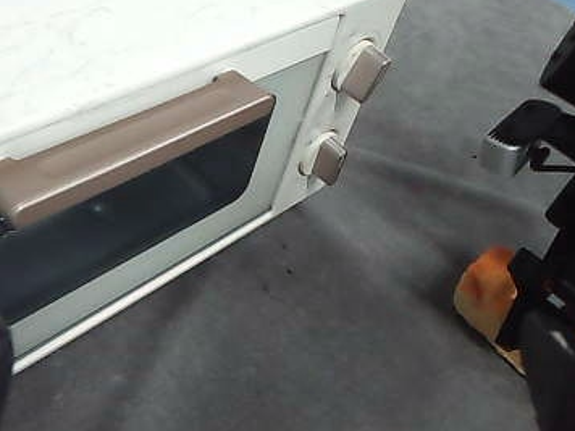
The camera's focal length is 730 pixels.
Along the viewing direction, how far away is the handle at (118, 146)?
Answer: roughly 29.5 cm
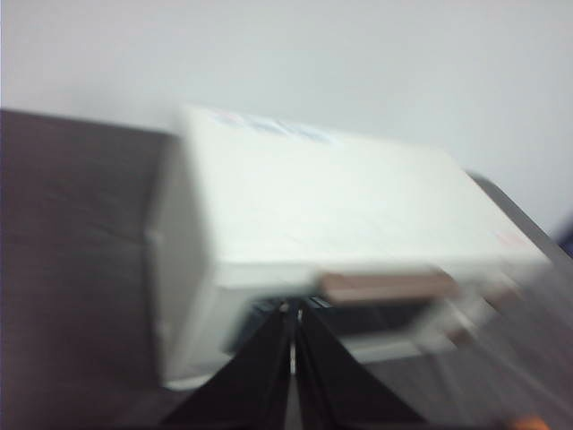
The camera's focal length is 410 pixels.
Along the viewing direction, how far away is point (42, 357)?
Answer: roughly 37.8 cm
